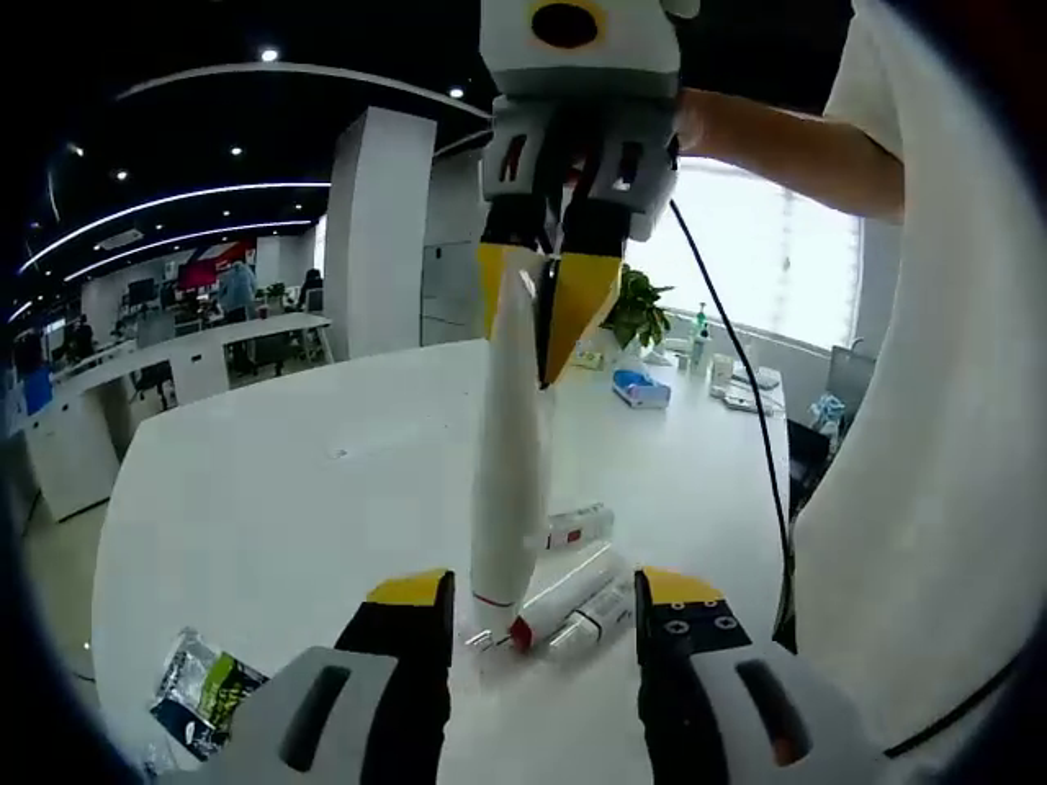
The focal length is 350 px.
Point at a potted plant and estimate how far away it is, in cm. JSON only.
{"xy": [633, 318], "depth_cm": 97.0}
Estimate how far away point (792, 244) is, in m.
1.606
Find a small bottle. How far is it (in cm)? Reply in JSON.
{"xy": [609, 612], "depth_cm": 24.0}
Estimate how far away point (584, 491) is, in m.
0.443
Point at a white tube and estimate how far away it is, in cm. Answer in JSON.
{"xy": [511, 473], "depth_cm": 12.5}
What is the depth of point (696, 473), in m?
0.503
